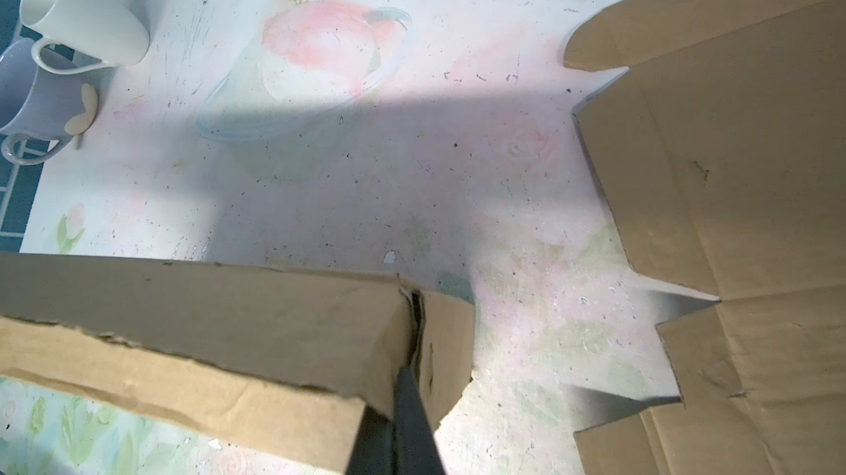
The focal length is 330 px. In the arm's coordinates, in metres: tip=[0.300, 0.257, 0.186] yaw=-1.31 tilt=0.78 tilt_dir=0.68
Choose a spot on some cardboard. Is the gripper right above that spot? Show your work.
Cardboard: pixel (66, 318)
Going straight down, the gripper lands at: (386, 385)
Error right in the picture ≈ -0.112 m
Error up in the picture ≈ 0.016 m
Picture right, in the arm's axes = (cos(yaw), sin(yaw)) = (cos(-1.31), sin(-1.31)) = (0.258, -0.966)
Picture up, in the arm's axes = (-sin(yaw), cos(yaw)) = (0.966, 0.258)
Move = error right * picture right + error up * picture up = -0.112 * (0.258, -0.966) + 0.016 * (0.966, 0.258) = (-0.013, 0.112) m
New position = tip + move = (0.300, 0.257) + (-0.013, 0.112) = (0.287, 0.369) m
Length of the move = sqrt((-0.013)^2 + 0.112^2) = 0.113 m
Lined up (within 0.02 m)? 0.113 >= 0.02, so no
